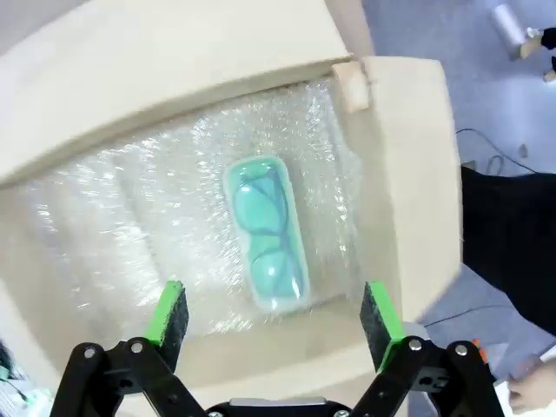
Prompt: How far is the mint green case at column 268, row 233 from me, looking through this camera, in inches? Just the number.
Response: 11.4

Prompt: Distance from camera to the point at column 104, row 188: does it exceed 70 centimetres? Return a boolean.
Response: False

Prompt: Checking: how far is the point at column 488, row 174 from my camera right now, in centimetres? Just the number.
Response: 131.6

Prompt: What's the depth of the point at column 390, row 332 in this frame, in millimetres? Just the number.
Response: 101

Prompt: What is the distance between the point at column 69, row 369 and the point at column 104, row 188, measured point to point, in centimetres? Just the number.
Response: 25.1

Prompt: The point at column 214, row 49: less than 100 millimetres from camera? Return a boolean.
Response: False

